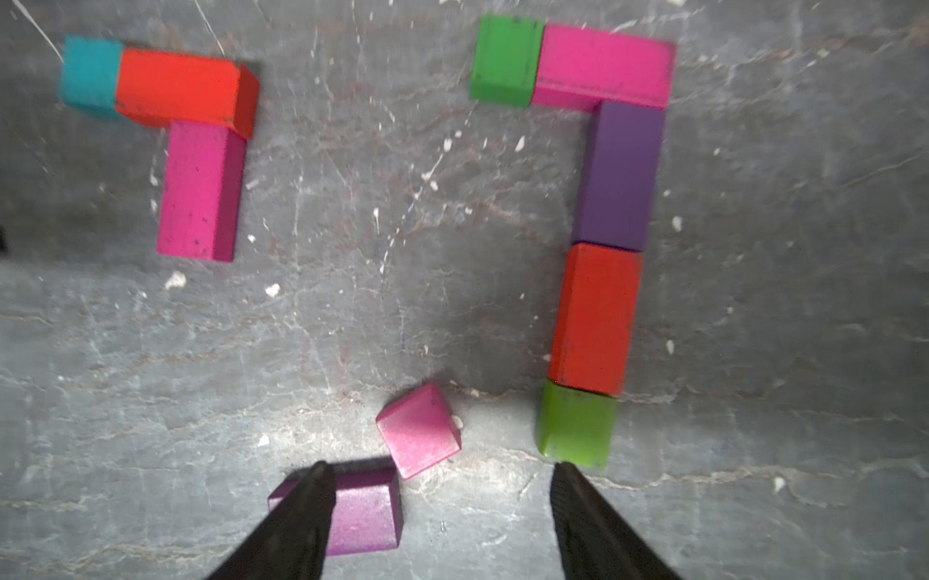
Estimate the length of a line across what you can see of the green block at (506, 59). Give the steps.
Real size ~ 2.8 cm
Edge pixels: (475, 54), (537, 64)
Size in pixels = sqrt((537 - 475)**2 + (64 - 54)**2) = 63 px
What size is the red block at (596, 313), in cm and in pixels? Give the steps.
Real size ~ 6.0 cm
Edge pixels: (584, 389), (607, 248)
Size in pixels = sqrt((607 - 584)**2 + (389 - 248)**2) = 143 px
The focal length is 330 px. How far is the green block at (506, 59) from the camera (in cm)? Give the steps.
Distance = focal length * real size / size in pixels = 330 * 2.8 / 63 = 14.7 cm
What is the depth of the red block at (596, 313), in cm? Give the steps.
Distance = focal length * real size / size in pixels = 330 * 6.0 / 143 = 13.8 cm
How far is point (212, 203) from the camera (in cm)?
15.2
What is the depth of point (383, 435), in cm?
15.0
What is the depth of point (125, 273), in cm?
16.9
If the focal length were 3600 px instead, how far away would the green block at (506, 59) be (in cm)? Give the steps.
Distance = focal length * real size / size in pixels = 3600 * 2.8 / 63 = 160.0 cm
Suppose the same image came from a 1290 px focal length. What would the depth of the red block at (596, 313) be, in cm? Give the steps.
Distance = focal length * real size / size in pixels = 1290 * 6.0 / 143 = 54.1 cm
